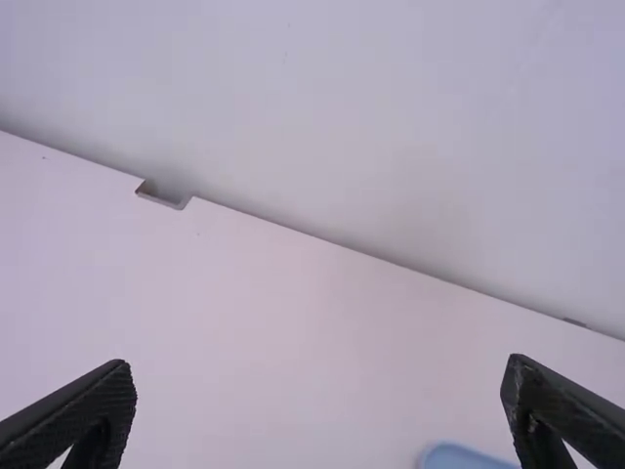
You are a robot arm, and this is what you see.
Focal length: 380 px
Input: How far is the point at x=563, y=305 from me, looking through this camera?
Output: 50.8 cm.
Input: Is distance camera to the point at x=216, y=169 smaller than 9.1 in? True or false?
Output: False.
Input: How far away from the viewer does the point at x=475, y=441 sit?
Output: 36.9 cm.
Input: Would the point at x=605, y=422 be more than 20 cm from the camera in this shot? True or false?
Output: False.
